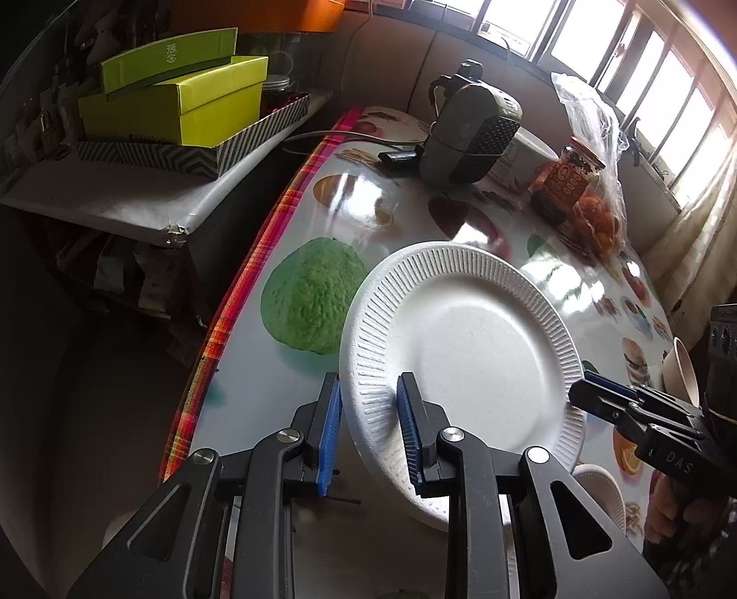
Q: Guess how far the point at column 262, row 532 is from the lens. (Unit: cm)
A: about 4.2 cm
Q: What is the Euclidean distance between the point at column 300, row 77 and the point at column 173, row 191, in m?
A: about 0.353 m
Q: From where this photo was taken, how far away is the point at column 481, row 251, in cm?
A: about 18.0 cm
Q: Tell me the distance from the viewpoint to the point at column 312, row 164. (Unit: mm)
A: about 267 mm
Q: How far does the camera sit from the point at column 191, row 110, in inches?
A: about 7.2 in
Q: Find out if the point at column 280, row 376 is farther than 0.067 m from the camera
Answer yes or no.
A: yes
